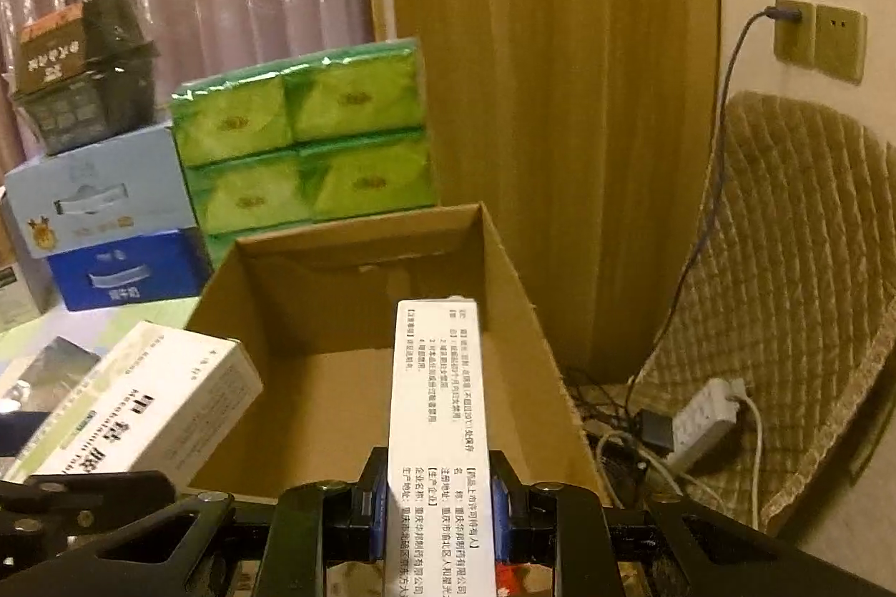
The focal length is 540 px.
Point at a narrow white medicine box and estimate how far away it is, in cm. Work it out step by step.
Location: (439, 434)
Opposite edges: (388, 453), (488, 453)
Apparent size = 488 - 388 = 100 px
True size: about 2.3 cm
Distance = focal length * true size / apparent size = 540 * 2.3 / 100 = 12.4 cm
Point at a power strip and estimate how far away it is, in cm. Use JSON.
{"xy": [704, 420], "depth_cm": 64.3}
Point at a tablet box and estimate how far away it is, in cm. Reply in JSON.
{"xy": [153, 405], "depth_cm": 17.0}
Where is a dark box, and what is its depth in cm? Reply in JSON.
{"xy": [81, 69], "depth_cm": 43.4}
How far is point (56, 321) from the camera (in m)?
0.59
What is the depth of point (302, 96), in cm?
47.1
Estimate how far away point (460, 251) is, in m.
0.44
